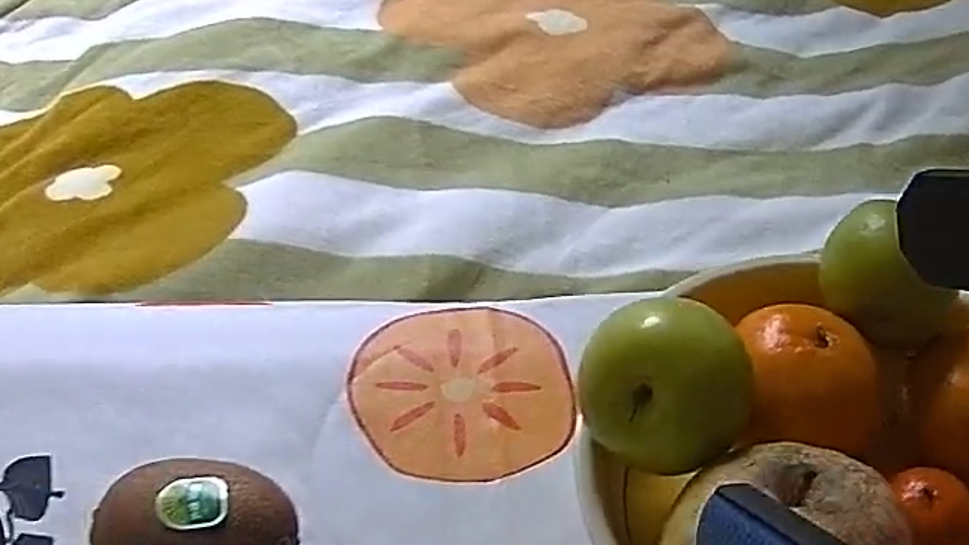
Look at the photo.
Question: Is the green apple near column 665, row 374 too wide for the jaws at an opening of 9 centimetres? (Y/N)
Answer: N.

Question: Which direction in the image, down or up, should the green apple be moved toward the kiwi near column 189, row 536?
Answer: Down.

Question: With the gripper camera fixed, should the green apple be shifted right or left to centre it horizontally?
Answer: Left.

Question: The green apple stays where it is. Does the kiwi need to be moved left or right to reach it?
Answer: Right.

